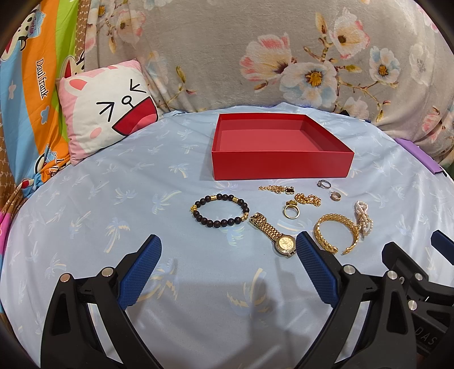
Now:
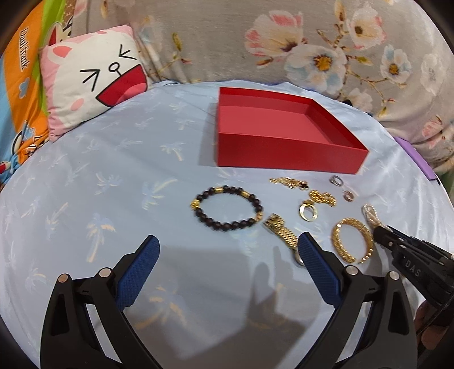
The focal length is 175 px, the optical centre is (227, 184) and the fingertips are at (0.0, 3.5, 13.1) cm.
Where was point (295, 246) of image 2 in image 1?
[275, 238]
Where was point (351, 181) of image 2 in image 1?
[340, 183]
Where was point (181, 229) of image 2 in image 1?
[182, 227]
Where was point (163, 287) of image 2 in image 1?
[162, 269]
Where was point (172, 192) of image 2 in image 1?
[177, 200]
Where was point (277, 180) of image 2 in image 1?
[266, 188]
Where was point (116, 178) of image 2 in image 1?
[132, 192]
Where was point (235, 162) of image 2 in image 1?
[230, 176]
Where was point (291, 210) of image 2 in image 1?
[275, 211]
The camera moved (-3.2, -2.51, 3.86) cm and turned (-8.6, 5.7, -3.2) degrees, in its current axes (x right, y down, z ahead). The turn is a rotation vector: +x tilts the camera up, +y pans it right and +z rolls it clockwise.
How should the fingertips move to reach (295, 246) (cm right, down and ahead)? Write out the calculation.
Match in image 1: (275, 238)
Lens distortion: too large to triangulate
Estimated depth ≈ 14.7 cm
Right of the camera ≈ 6.4 cm
Down from the camera ≈ 5.8 cm
From the fingertips = (right, down, depth) − fingertips = (6.4, 5.8, 14.7) − (0.0, 3.5, 13.1) = (6.4, 2.3, 1.6) cm
Is that point where the fingertips would close? no
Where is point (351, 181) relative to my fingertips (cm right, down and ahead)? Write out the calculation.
Match in image 1: (340, 183)
Lens distortion: too large to triangulate
Estimated depth ≈ 22.8 cm
Right of the camera ≈ 19.9 cm
Down from the camera ≈ -0.4 cm
From the fingertips = (right, down, depth) − fingertips = (19.9, -0.4, 22.8) − (0.0, 3.5, 13.1) = (19.9, -3.9, 9.7) cm
Is that point where the fingertips would close? no
